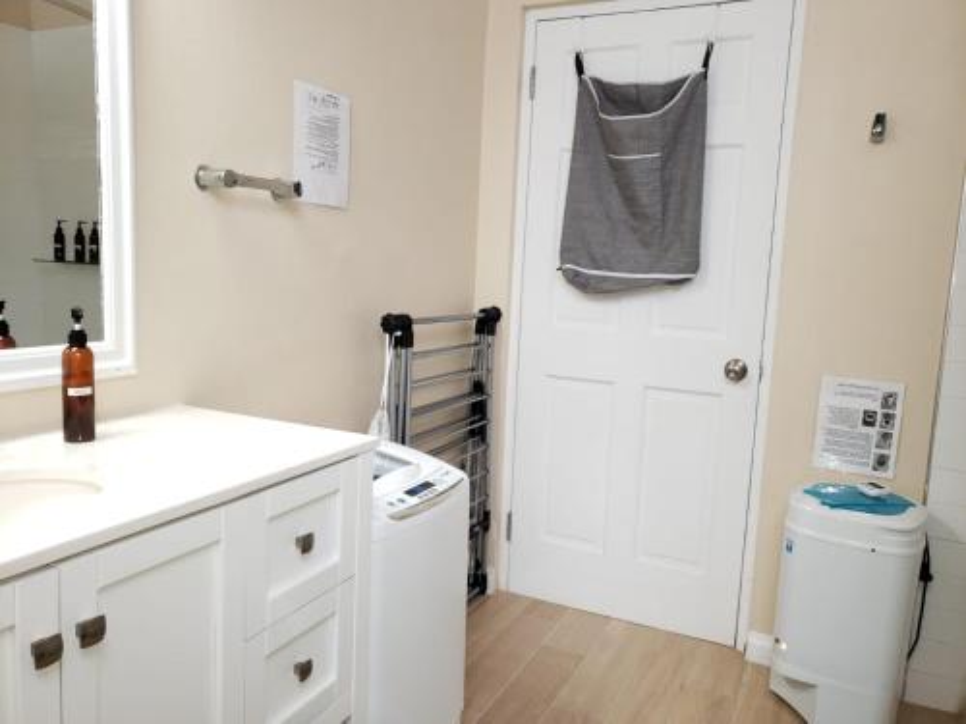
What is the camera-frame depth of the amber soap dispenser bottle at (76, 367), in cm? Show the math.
Edge pixels: (77, 306), (77, 442)
Actual size parallel to the image plane ≈ 24.2 cm
Apparent size = 442 − 306 = 136 px
Focal length ≈ 740 px
Distance from the camera = focal length × actual size ÷ apparent size = 740 × 24.2 ÷ 136 = 131.7 cm
